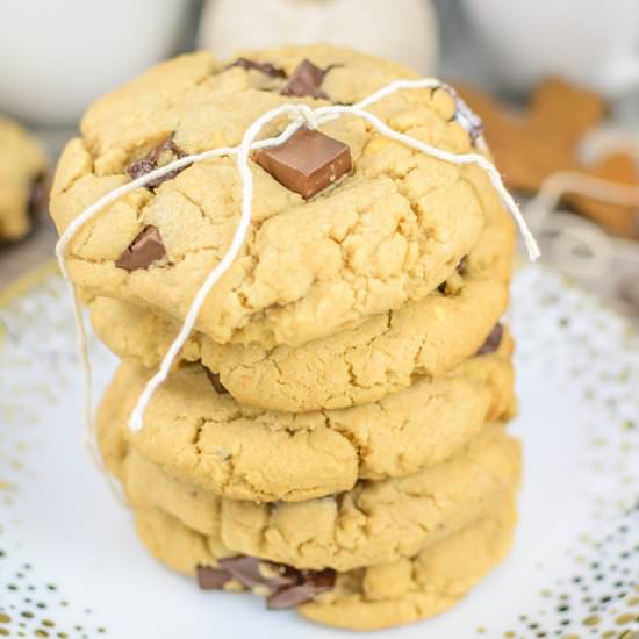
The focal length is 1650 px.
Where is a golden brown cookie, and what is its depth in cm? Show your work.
Location: (288, 230)
Edge pixels: (55, 195), (483, 206)
Size in pixels = sqrt((483 - 55)^2 + (206 - 195)^2) = 428 px
True size ≈ 7.5 cm
Distance from the camera = focal length * true size / size in pixels = 1650 * 7.5 / 428 = 28.9 cm
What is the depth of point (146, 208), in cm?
29.0
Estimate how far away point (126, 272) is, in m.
0.286
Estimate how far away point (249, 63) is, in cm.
32.4
